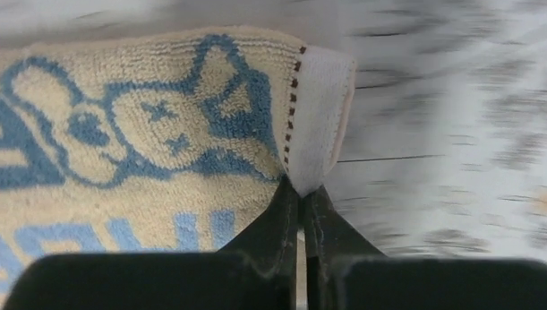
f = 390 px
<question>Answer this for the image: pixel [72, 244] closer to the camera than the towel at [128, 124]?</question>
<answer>No</answer>
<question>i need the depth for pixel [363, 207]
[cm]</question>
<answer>16</answer>
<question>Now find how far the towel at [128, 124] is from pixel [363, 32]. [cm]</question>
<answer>8</answer>
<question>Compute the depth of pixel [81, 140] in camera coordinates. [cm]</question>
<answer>14</answer>
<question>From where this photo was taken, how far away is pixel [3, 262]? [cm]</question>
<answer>18</answer>
